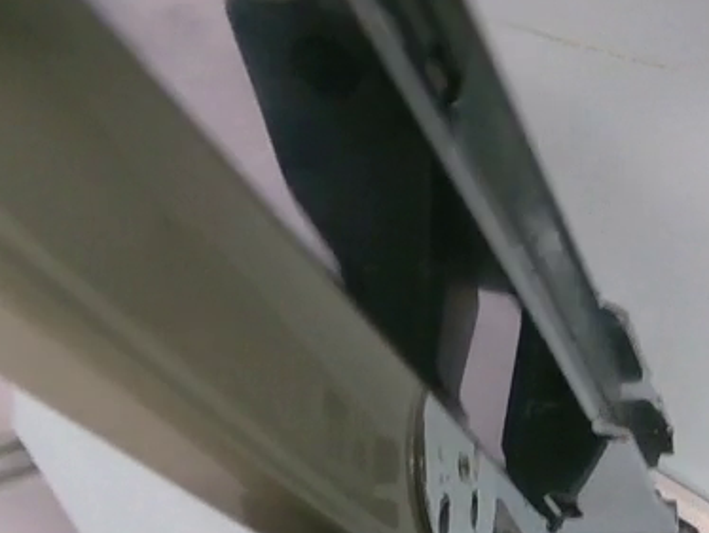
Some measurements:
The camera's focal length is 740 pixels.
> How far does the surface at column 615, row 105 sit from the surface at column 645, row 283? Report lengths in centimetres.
Somewhere around 4.7cm.
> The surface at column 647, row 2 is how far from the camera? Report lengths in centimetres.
I'd estimate 16.5cm.
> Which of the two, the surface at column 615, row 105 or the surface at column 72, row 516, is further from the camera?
The surface at column 72, row 516 lies farther out.
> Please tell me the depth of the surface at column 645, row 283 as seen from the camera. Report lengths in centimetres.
It's roughly 18.6cm from the lens.
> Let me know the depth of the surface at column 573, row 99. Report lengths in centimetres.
I'd say 18.7cm.
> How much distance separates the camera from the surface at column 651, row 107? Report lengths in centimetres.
It's roughly 17.1cm from the lens.
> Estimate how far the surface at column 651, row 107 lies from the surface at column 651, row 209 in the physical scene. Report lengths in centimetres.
I'd say 2.6cm.
